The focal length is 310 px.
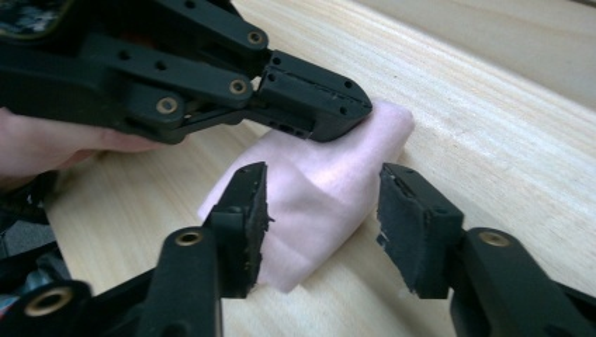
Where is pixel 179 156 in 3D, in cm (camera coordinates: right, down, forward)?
(-6.9, -0.7, 17.9)

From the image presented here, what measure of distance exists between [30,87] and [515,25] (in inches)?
7.21

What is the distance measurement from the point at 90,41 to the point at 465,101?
0.141 metres

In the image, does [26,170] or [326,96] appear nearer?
[326,96]

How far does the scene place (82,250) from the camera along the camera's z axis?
0.591 feet

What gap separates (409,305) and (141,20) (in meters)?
0.141

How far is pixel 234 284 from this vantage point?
0.068 m

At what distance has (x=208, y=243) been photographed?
0.202 feet

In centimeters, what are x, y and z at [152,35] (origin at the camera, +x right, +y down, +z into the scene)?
(-5.2, -4.7, 10.9)

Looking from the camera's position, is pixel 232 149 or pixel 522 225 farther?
pixel 232 149

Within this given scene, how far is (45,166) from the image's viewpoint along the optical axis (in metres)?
0.132

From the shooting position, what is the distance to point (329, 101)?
0.105 m

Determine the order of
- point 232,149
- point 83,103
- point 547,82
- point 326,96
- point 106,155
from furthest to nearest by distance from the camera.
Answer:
1. point 106,155
2. point 232,149
3. point 547,82
4. point 326,96
5. point 83,103

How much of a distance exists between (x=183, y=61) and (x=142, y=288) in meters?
0.065

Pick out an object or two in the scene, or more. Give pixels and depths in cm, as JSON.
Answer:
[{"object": "cloth", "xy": [309, 216], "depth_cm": 11.5}]

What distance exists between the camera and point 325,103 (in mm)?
104

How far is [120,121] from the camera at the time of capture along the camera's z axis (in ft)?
0.300

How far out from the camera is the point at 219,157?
169mm
